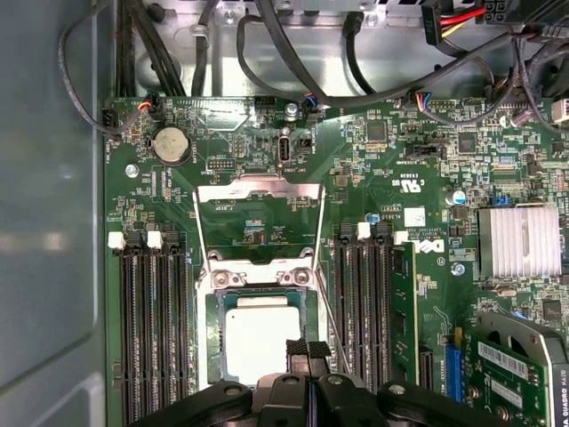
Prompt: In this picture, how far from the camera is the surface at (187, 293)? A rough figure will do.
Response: 8 in.

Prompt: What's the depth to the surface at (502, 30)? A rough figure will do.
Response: 9 in.

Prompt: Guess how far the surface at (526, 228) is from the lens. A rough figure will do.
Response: 8 in.

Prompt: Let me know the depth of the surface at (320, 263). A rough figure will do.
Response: 8 in.

